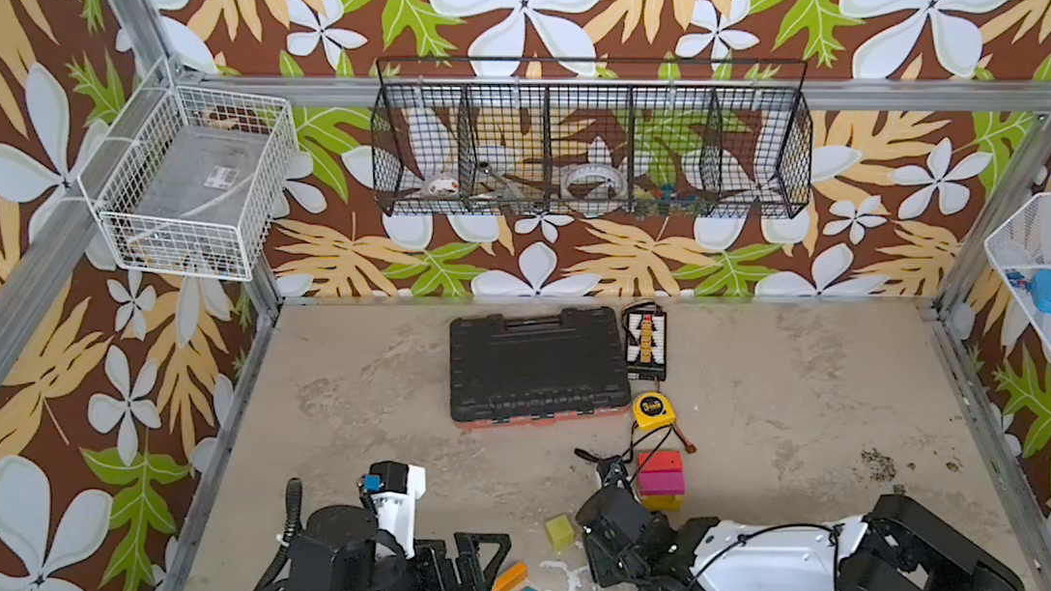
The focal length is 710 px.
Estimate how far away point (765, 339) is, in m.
1.180
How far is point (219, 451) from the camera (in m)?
1.090
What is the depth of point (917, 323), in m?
1.208
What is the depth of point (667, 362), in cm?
113.2
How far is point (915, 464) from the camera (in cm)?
103.1
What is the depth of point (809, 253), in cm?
119.7
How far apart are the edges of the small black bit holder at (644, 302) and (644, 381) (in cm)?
14.9
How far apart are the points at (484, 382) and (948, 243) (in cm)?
80.1
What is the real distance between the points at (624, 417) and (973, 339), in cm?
63.7
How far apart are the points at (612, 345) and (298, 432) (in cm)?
49.8
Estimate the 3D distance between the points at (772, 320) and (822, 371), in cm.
12.9
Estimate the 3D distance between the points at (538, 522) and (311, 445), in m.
0.368
